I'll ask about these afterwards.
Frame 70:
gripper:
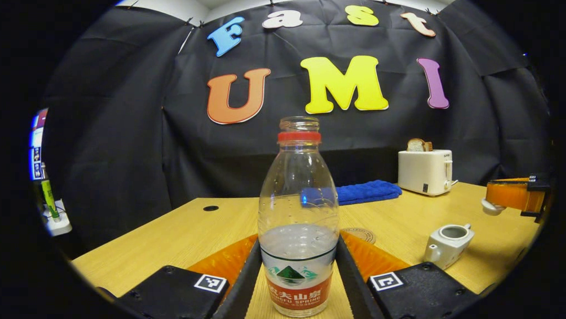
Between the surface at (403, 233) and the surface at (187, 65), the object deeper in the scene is the surface at (187, 65).
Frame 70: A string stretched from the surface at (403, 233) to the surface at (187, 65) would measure 44.3 in.
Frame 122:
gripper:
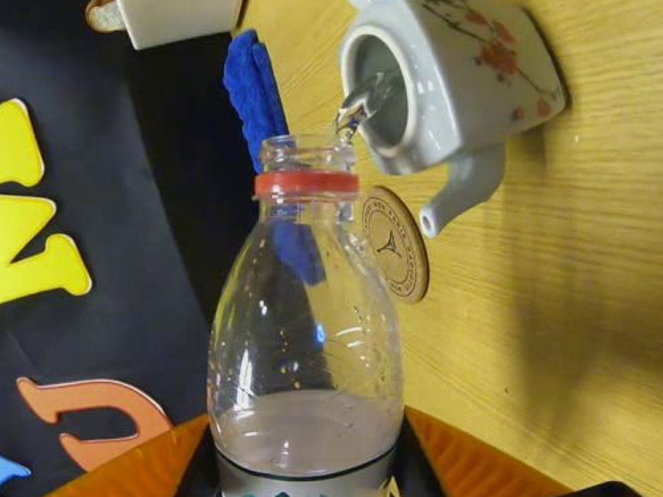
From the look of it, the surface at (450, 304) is 11.1 in from the camera.
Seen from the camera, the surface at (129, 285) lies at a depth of 23.1 in.
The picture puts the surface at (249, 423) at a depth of 3.7 in.
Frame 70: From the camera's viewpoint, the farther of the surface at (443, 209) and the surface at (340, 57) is the surface at (340, 57).
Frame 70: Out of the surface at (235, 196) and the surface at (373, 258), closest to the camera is the surface at (373, 258).
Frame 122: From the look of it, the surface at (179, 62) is 20.6 in from the camera.
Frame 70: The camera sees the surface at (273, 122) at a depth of 25.8 in.
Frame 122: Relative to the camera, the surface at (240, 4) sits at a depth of 16.6 in.
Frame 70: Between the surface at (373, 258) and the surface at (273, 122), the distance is 24.4 in.
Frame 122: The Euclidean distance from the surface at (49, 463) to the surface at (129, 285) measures 21.0 in.
